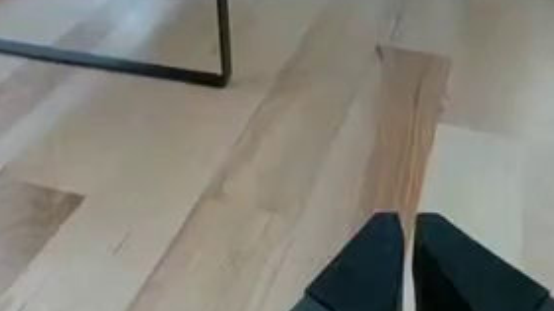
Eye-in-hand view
What's the depth to the spot at (416, 195)? Reply in plain English.
Its depth is about 28.1 centimeters.

What's the depth to the spot at (466, 12)? Reply in plain English.
Its depth is about 41.9 centimeters.

What's the depth to the spot at (71, 270)? Reply in plain English.
Its depth is about 25.8 centimeters.

What's the depth to the spot at (351, 186)? Reply in plain English.
Its depth is about 28.7 centimeters.

